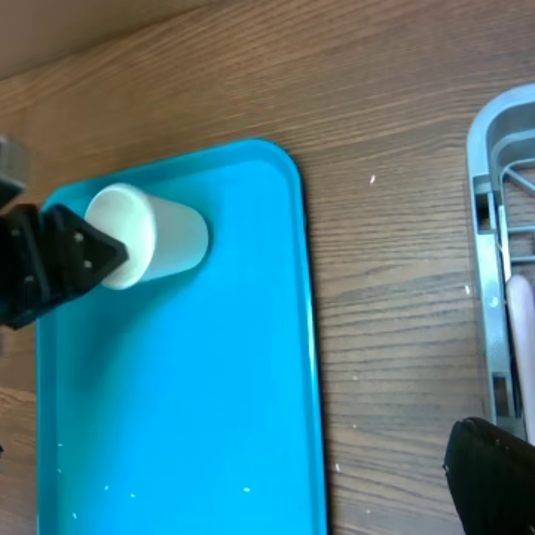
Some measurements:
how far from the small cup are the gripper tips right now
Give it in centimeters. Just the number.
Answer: 27.2
